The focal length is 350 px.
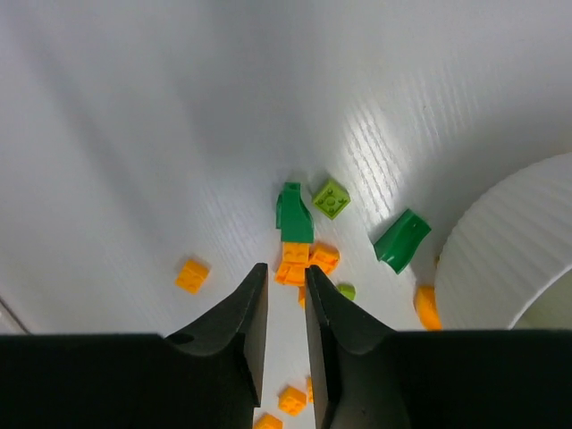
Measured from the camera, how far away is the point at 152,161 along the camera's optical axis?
8.14 inches

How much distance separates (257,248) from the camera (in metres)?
0.223

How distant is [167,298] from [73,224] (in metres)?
0.078

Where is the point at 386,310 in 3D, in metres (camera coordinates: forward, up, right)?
(0.234, -0.061, 0.063)

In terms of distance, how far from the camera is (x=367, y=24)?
17.2 cm

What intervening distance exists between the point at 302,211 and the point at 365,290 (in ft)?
0.242

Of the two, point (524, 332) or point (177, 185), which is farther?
point (177, 185)

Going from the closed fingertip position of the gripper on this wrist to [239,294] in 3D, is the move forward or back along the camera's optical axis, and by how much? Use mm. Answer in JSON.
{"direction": "back", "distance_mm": 43}

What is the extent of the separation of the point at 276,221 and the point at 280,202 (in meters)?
0.011

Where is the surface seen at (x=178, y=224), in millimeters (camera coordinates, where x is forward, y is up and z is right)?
(221, -4, -72)

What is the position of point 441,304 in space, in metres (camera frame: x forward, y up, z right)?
(0.183, -0.045, 0.078)

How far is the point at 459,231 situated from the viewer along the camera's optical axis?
0.179m

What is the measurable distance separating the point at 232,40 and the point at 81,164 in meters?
0.118

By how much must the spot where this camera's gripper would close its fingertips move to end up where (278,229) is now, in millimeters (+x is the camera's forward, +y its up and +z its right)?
(54, 16, -5)

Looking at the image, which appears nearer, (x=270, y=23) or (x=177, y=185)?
(x=270, y=23)

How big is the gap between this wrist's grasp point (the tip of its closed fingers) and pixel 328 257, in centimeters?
7.0

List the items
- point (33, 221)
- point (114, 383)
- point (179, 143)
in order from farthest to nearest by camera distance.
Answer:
point (33, 221) → point (179, 143) → point (114, 383)

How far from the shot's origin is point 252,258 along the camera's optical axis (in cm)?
22.6

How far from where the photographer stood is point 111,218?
22.3cm

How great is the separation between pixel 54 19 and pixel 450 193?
233 mm

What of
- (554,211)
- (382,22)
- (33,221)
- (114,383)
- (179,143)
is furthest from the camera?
(33,221)

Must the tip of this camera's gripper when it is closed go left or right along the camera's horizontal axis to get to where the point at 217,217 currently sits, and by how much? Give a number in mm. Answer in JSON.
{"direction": "left", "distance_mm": 43}

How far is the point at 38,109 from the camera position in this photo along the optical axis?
0.200 m

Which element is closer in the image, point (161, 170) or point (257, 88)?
point (257, 88)

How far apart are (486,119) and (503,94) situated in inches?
0.55

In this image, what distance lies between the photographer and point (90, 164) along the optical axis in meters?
0.210

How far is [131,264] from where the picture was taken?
0.235 meters
